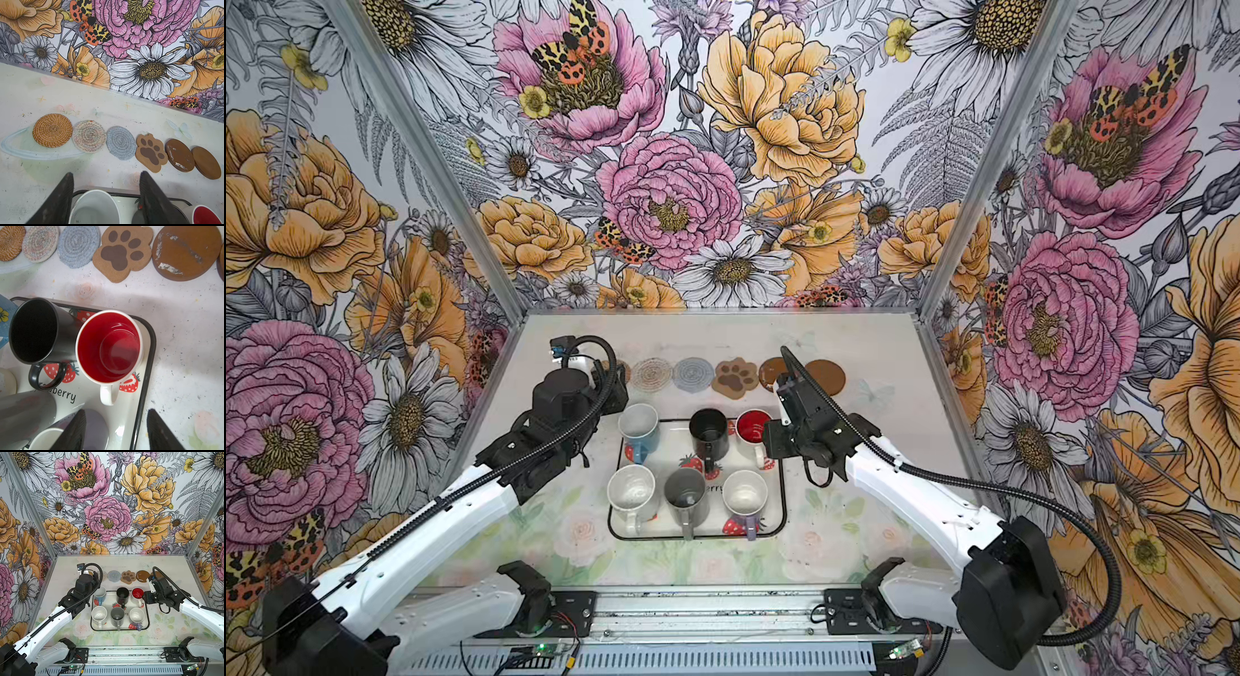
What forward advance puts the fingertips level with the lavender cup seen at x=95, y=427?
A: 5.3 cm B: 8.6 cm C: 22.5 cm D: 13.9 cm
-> A
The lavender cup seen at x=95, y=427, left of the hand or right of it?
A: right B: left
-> B
